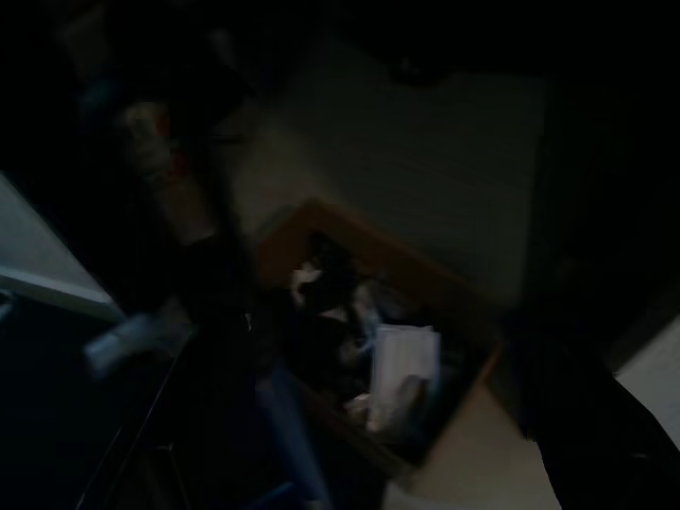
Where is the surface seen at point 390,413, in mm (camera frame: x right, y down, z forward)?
(79, 251, 656)

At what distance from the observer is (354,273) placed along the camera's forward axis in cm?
82.6

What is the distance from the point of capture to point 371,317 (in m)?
0.737

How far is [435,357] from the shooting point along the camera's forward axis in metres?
0.677

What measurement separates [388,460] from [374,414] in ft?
0.259

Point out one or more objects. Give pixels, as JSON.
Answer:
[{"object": "box", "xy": [468, 356]}]

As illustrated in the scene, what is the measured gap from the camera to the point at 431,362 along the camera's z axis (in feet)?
2.216

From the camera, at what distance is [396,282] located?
0.805 metres

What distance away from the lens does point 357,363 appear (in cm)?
71.6

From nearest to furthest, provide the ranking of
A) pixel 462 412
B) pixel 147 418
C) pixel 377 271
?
pixel 147 418 → pixel 462 412 → pixel 377 271

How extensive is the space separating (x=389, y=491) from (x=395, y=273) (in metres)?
0.359

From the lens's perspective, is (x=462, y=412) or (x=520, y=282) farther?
(x=520, y=282)

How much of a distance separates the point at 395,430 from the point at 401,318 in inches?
7.25

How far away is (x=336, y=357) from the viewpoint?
28.60 inches

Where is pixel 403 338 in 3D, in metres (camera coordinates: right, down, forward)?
(0.102, 0.142, 0.685)

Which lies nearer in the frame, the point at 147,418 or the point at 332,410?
the point at 147,418

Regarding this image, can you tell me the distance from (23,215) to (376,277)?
596 mm

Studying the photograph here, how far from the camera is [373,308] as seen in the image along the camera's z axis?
2.444 ft
